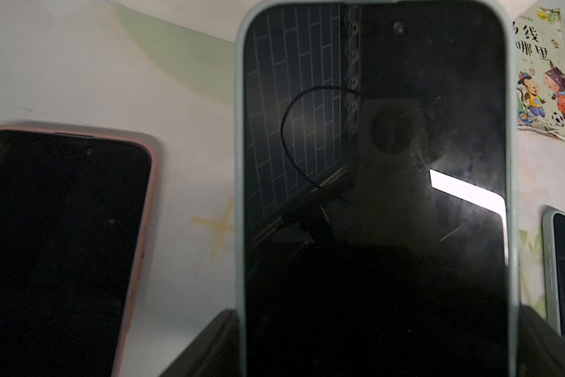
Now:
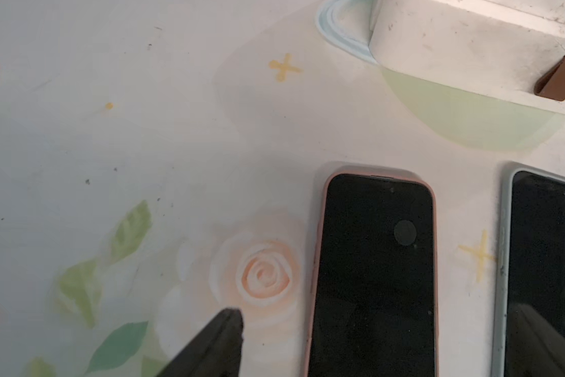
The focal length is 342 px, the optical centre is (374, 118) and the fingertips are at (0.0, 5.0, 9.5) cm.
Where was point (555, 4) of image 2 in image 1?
out of view
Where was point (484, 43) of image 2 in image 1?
out of view
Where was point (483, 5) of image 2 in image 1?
out of view
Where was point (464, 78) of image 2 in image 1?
[226, 26]
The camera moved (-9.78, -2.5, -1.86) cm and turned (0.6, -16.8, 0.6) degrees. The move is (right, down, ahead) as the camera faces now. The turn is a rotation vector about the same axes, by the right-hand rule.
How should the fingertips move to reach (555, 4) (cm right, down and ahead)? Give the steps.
In image 1: out of view, so can't triangulate
Depth ~ 20.5 cm
Right of the camera ~ 10.9 cm
Down from the camera ~ -6.4 cm
Offset = (right, down, depth) - fingertips = (10.9, -6.4, 20.5) - (0.0, 5.0, 9.5) = (10.9, -11.4, 11.0) cm
Between the fingers? no
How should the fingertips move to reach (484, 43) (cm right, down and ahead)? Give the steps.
In image 1: out of view, so can't triangulate
Depth ~ 22.9 cm
Right of the camera ~ 7.4 cm
Down from the camera ~ -4.7 cm
Offset = (right, down, depth) - fingertips = (7.4, -4.7, 22.9) - (0.0, 5.0, 9.5) = (7.4, -9.7, 13.4) cm
Between the fingers? no
